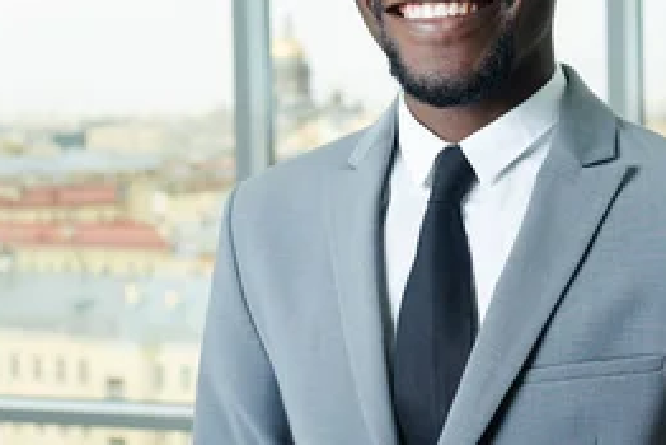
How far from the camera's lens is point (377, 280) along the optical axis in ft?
4.26

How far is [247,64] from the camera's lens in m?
4.88

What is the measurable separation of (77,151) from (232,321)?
156 inches

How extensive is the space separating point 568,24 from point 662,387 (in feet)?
11.3

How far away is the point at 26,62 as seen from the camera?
5.26 m

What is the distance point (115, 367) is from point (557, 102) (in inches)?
161

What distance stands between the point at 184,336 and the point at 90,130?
0.75 metres

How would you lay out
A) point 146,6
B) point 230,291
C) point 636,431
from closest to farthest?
point 636,431 < point 230,291 < point 146,6

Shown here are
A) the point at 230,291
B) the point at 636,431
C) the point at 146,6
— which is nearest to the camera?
the point at 636,431

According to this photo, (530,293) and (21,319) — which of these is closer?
(530,293)

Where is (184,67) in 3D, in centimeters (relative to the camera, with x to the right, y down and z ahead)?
(-47, -49, 505)

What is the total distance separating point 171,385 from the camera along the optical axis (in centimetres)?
523

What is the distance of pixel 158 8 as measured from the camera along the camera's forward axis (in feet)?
16.6

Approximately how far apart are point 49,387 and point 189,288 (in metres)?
0.63

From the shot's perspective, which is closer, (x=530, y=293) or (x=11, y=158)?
(x=530, y=293)

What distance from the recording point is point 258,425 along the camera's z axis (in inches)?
52.6

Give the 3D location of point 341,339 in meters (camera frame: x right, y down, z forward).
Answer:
(0.01, 0.09, 1.29)

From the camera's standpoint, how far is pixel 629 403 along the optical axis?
1.18 m

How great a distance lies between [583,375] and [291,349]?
0.82 feet

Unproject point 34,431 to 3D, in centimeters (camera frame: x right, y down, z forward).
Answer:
(-101, 71, 534)

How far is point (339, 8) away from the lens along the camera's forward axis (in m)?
4.87

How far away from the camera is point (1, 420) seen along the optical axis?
534 centimetres

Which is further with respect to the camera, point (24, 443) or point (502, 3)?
point (24, 443)
